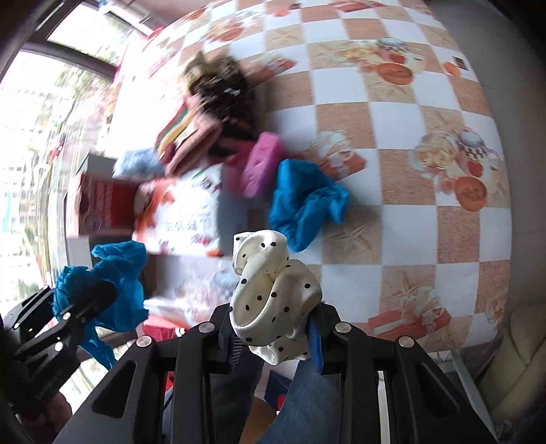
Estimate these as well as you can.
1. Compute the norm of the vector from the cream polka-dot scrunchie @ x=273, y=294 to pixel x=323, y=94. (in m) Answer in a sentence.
I'd say 0.238 metres.
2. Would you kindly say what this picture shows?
It shows an overhead view of robot grippers handling small fabric items over a table with a patterned checkered cover.
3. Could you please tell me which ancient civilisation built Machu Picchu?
The Inca
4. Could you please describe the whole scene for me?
Seen from above, a table with a checkered tan and white covering, decorated with shells and starfish, holds a cluttered pile of fabric items, including pink, blue and animal-print ones. Black gripper parts frame the bottom of the view, with a cream fabric item with dark spots between them. Another dark gripper holding a blue piece of fabric is visible on the left.
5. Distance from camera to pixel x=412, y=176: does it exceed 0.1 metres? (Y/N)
Y.
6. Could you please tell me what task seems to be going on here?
Picking up and sorting fabric items
